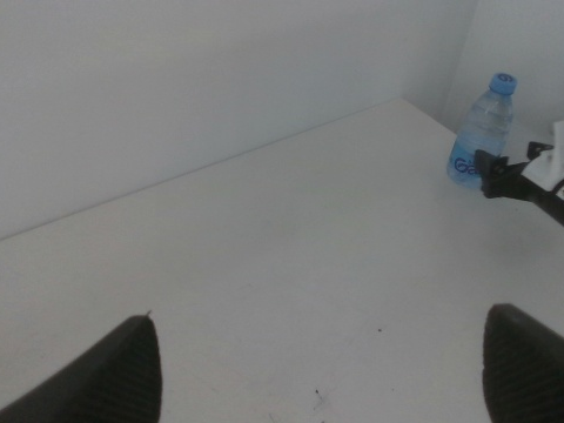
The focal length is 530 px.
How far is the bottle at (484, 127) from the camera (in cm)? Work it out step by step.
True size ≈ 16.7 cm
Endpoints: (464, 186), (504, 73)
Size in pixels = √((504 - 464)² + (186 - 73)²) = 120 px
Depth = focal length × true size / size in pixels = 530 × 16.7 / 120 = 73.8 cm
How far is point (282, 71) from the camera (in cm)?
74.4
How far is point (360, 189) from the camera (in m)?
0.752
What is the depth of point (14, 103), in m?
0.544
